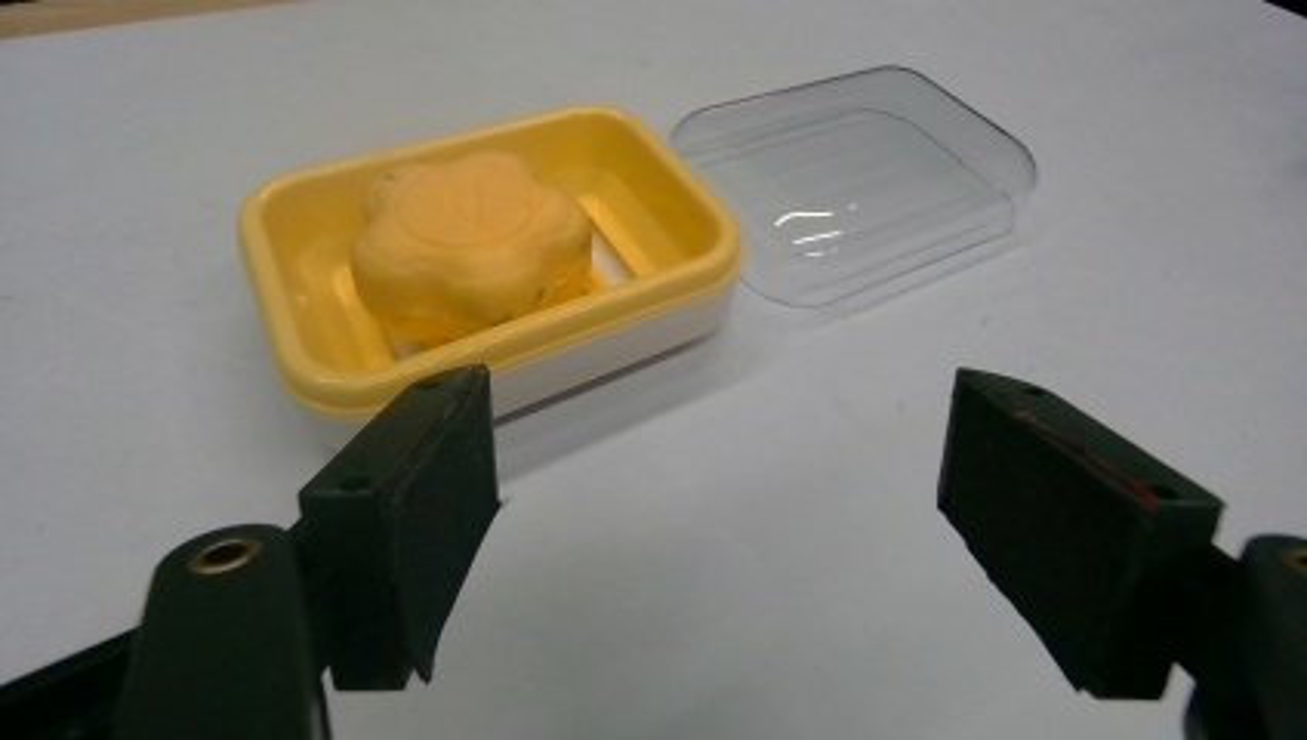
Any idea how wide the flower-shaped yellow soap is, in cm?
6.1 cm
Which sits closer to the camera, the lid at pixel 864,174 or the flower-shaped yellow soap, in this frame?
the flower-shaped yellow soap
